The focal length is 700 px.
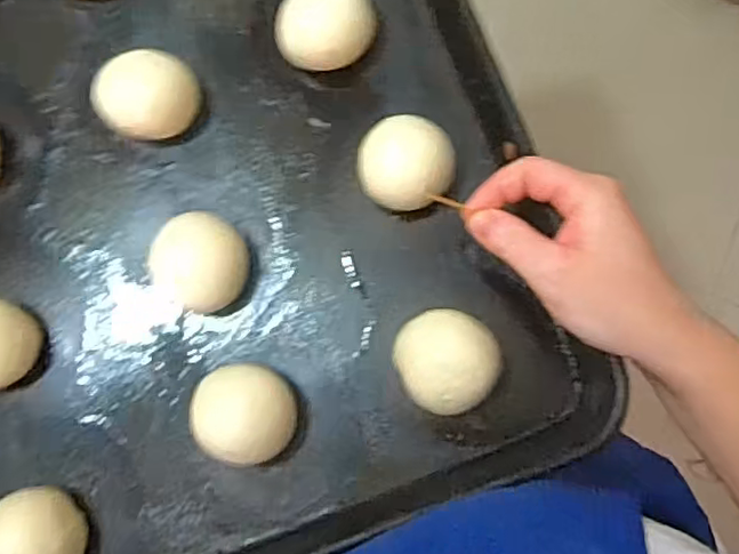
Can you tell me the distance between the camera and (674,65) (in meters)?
1.865

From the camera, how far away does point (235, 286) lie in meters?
0.430

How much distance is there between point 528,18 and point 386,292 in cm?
168.6

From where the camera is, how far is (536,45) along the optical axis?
191.1 cm

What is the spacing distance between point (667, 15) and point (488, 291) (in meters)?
1.689

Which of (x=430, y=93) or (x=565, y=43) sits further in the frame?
(x=565, y=43)

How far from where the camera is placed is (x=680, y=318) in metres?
0.347

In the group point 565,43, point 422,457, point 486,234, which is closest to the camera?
point 486,234

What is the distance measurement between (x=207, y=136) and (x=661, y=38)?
1.733 meters

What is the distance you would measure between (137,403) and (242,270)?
10.1 centimetres

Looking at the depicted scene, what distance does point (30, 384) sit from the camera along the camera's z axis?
1.416ft

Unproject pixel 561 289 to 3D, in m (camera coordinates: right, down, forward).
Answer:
(0.097, 0.005, 0.347)

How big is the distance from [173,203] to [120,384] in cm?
11.4

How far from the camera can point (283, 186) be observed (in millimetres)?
439

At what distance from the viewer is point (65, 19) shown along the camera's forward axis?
462 mm

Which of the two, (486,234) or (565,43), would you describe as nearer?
(486,234)

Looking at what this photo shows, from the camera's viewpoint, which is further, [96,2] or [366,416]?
[96,2]

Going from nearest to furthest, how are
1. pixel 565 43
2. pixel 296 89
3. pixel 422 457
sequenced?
1. pixel 422 457
2. pixel 296 89
3. pixel 565 43

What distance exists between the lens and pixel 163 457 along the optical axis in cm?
42.8

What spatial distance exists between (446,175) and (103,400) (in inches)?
9.58

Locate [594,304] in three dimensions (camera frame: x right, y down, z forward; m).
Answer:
(0.113, 0.013, 0.345)

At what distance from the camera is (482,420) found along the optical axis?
1.339 feet

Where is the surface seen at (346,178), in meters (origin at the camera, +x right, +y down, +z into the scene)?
(-0.013, -0.062, 0.435)
